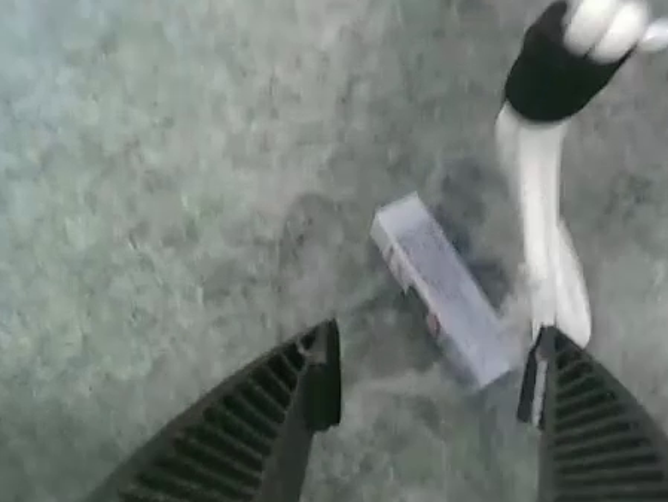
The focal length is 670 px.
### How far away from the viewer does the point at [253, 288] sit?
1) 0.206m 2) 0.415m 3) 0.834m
1

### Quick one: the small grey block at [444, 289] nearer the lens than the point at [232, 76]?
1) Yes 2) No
1

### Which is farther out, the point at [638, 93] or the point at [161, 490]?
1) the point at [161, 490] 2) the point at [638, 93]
2

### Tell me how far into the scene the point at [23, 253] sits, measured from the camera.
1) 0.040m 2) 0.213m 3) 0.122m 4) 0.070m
2

